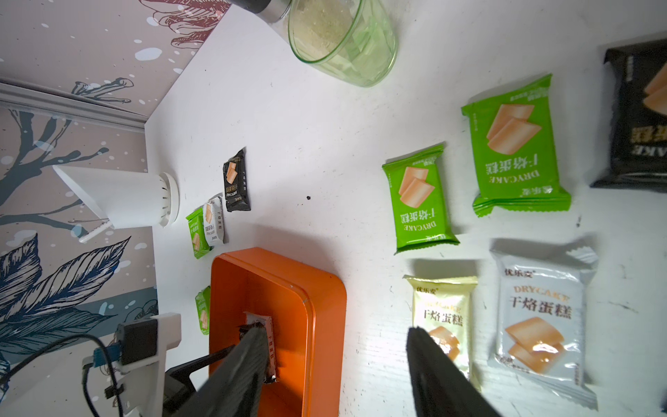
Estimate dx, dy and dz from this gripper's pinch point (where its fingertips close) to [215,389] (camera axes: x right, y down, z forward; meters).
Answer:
(-0.032, -0.004, -0.032)

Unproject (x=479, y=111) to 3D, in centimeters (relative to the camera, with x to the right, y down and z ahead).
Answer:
(10.7, -6.5, 17.2)

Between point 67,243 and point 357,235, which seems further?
point 67,243

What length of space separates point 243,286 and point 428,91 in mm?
329

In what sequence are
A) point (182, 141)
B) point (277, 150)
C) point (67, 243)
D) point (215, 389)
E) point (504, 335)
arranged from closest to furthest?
1. point (215, 389)
2. point (504, 335)
3. point (277, 150)
4. point (182, 141)
5. point (67, 243)

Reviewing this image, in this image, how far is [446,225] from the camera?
185mm

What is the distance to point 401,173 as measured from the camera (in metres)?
0.20

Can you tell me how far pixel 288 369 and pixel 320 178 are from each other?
239mm

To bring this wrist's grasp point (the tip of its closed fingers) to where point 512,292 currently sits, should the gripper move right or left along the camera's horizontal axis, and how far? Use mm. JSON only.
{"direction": "right", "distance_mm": 121}

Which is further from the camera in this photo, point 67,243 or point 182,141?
point 67,243

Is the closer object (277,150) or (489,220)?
(489,220)

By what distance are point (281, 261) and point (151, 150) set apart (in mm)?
585

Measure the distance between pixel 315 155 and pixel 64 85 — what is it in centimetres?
69.8

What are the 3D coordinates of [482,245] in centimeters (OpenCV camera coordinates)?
(11.5, 2.8, 18.1)

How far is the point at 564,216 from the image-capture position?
153mm

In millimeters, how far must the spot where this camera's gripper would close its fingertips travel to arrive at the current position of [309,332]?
124

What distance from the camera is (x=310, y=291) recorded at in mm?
217

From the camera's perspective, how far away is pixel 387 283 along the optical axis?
0.23 meters

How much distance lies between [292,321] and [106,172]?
17.79 inches

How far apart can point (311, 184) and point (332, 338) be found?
0.521ft

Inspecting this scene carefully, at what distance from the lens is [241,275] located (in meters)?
0.34

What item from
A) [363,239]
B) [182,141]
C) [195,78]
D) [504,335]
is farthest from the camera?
[182,141]

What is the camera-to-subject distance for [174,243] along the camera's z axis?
0.54m

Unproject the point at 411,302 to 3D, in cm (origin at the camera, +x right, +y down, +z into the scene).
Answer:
(7.2, 8.2, 21.4)

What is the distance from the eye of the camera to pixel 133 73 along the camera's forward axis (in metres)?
0.54

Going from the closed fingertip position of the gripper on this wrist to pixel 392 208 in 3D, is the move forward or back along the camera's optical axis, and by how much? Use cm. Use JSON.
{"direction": "forward", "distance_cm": 11.5}

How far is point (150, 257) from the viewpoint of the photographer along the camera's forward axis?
0.66 metres
